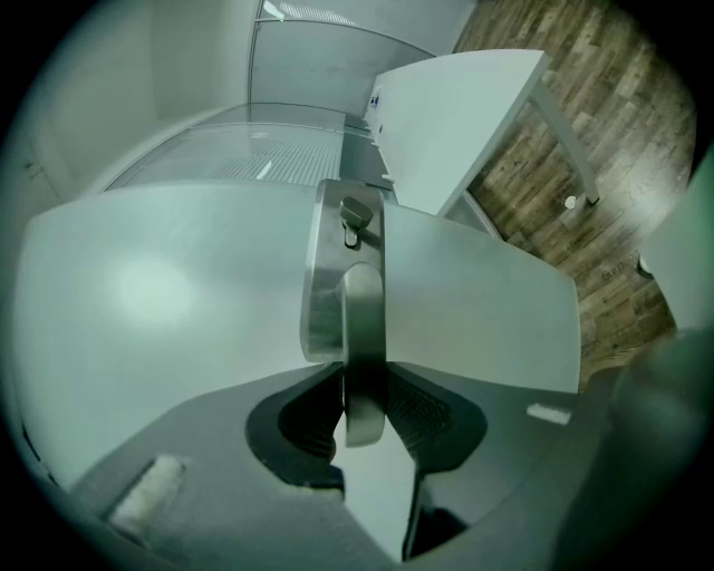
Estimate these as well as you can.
the point at (306, 182) range from camera: 0.612 m
spatial distance the point at (306, 182) to the point at (488, 148): 0.623 m
camera distance the point at (334, 129) minus the point at (363, 178): 0.384 m
which nearer the point at (488, 148) or the point at (427, 132): the point at (488, 148)
the point at (504, 214) z distance from camera: 0.779 m
range the point at (363, 178) to the point at (353, 162): 0.154 m
straight-line distance the point at (334, 129) to the point at (504, 214): 1.313 m
the point at (353, 162) depth estimate: 0.676 m
